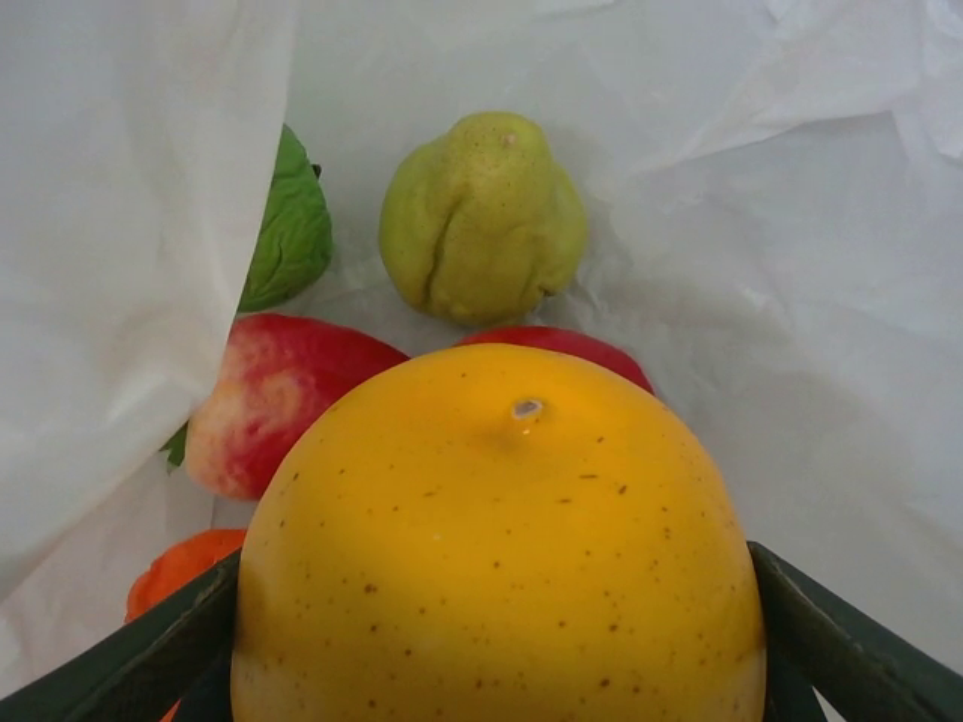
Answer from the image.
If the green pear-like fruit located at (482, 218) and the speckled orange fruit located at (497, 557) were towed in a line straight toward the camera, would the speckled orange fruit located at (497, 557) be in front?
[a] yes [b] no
a
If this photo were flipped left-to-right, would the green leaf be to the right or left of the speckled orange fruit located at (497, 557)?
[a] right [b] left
a
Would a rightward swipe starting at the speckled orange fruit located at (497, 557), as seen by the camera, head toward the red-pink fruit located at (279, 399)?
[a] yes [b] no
b
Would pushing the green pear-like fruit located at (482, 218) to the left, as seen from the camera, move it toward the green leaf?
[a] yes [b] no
a
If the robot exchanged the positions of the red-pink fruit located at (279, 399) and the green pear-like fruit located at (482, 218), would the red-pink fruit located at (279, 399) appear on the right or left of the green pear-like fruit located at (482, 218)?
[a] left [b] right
b
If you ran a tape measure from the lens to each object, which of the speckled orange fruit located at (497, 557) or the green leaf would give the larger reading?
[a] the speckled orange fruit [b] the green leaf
b
